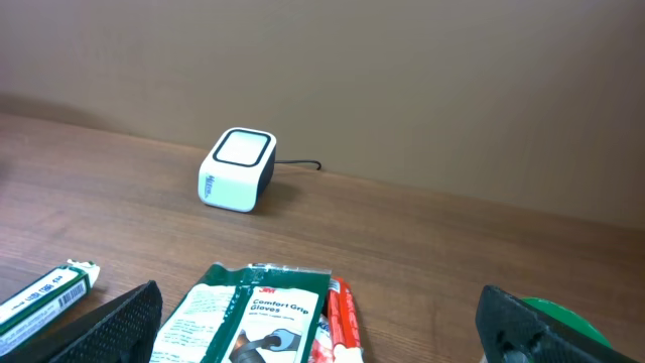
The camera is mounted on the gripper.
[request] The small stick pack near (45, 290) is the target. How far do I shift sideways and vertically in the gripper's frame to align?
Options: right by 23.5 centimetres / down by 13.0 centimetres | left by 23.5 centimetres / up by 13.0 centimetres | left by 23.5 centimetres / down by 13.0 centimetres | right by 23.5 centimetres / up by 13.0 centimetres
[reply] left by 23.5 centimetres / down by 13.0 centimetres
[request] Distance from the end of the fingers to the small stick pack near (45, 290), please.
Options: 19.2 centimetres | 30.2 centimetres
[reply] 30.2 centimetres
